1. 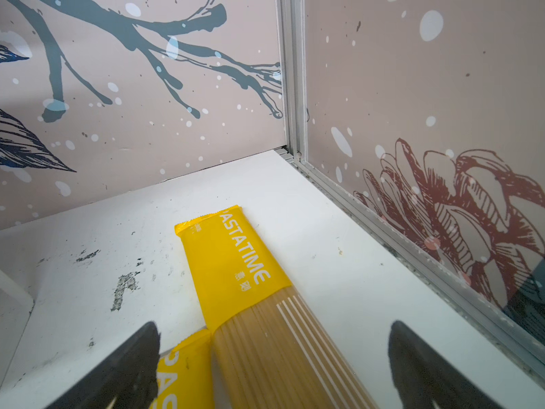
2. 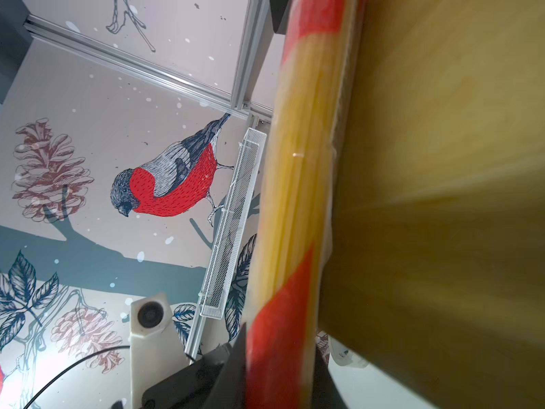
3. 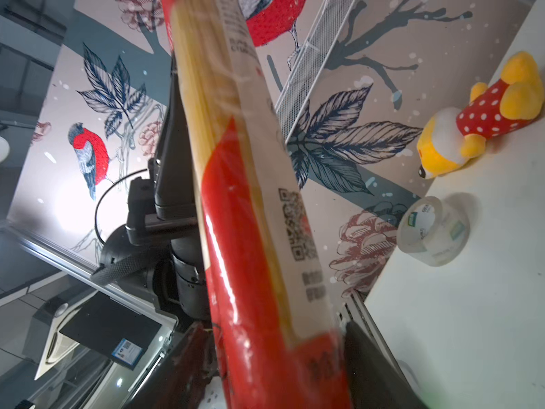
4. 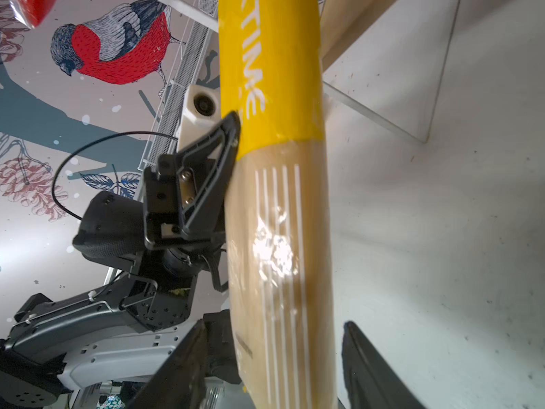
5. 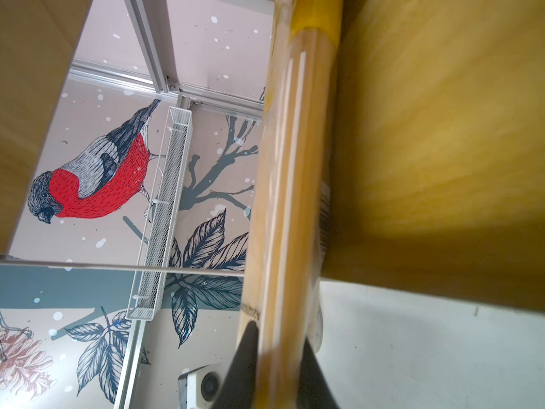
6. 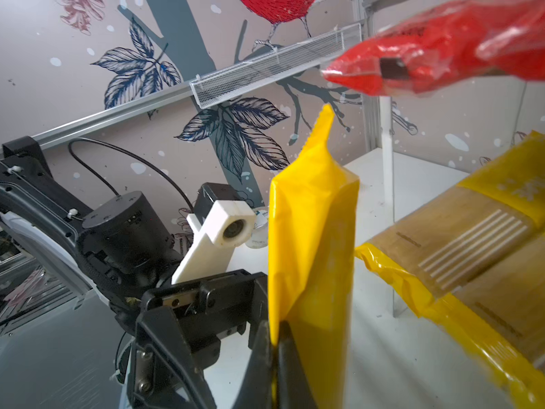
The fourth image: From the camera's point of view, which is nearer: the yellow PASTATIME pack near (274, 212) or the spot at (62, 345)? the yellow PASTATIME pack near (274, 212)
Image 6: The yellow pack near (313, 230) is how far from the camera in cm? 8.5 cm
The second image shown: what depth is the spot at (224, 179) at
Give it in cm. 68.7 cm
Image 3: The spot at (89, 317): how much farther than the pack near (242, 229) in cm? 61.7 cm
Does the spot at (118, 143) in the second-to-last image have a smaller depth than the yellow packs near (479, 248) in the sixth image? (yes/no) no
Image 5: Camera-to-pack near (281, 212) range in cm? 7.0 cm
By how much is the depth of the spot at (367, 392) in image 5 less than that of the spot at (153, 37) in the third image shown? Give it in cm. 25.9 cm
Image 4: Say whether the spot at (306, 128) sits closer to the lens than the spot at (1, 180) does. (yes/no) yes
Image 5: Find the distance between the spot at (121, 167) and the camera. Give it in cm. 60.7 cm
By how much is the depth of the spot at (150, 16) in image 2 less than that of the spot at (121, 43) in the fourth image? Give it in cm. 10.1 cm
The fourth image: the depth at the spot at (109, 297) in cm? 27.4 cm
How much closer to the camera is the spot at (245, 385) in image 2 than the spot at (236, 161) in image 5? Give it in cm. 61.9 cm
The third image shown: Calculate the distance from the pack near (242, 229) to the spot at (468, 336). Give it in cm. 36.3 cm
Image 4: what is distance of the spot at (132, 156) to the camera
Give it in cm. 62.8 cm
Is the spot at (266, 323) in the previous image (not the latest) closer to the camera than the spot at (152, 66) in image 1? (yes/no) yes
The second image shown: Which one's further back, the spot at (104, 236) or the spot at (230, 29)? the spot at (104, 236)
